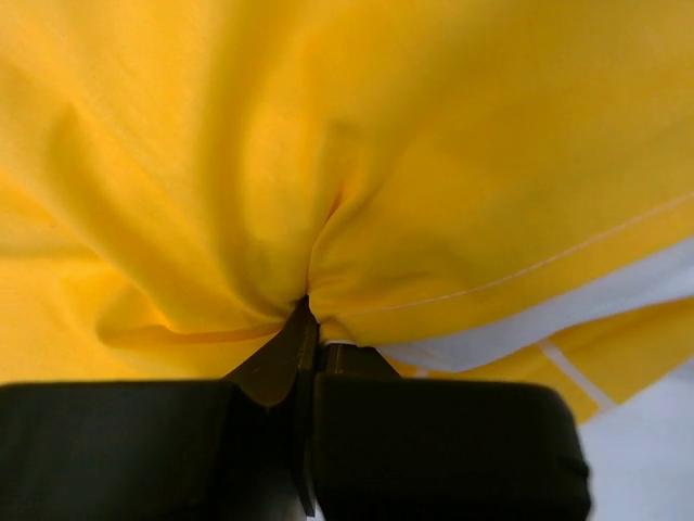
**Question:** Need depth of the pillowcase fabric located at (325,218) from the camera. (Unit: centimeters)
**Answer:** Somewhere near 13.1 centimeters.

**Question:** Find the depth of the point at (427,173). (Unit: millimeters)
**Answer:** Roughly 128 millimeters.

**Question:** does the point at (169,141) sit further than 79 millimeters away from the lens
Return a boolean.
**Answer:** True

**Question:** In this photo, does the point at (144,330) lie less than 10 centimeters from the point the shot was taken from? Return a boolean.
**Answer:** False

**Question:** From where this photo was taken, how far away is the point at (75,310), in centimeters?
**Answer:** 15.3 centimeters.

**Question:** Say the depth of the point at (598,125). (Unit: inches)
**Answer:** 4.8 inches or so.

